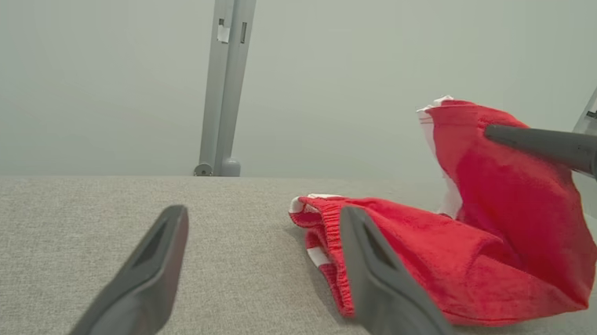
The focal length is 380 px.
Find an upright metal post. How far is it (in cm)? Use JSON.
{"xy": [228, 46], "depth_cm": 67.5}
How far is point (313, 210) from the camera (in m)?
0.322
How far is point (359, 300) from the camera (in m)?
0.090
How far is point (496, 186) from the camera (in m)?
0.300
